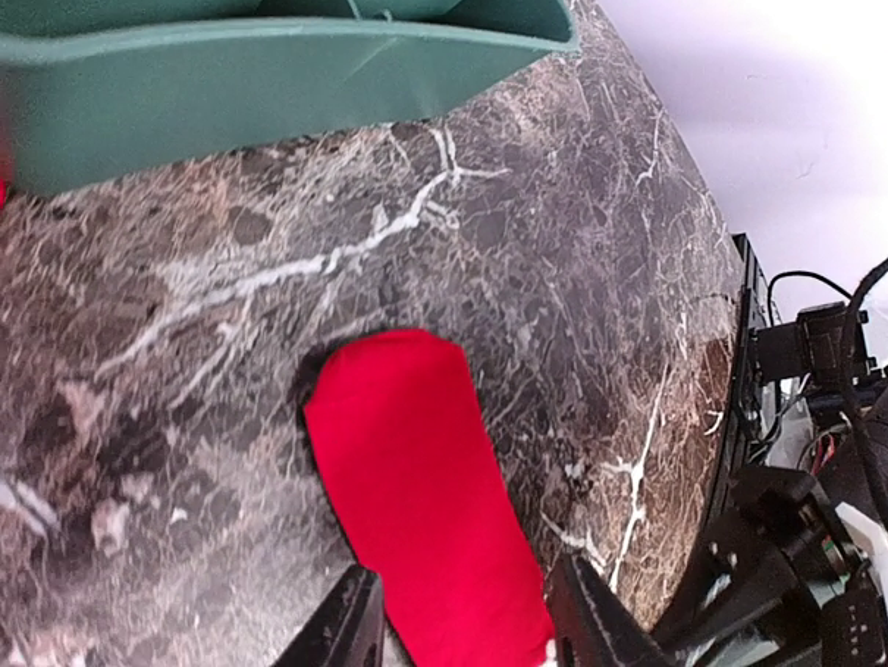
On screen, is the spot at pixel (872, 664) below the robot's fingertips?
Yes.

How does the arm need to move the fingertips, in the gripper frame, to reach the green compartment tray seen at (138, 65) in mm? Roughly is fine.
About 69 millimeters to the left, 99 millimeters up and 34 millimeters forward.

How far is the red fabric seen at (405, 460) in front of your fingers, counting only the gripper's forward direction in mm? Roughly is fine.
Roughly 88 millimeters.

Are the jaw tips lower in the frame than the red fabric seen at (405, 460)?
Yes.

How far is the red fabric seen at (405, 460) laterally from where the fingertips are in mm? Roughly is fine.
About 22 millimeters to the left, I think.

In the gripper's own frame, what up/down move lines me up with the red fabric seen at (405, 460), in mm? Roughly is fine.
The TCP, moving up or down in the gripper frame to center on the red fabric seen at (405, 460), needs to go 43 millimeters down.

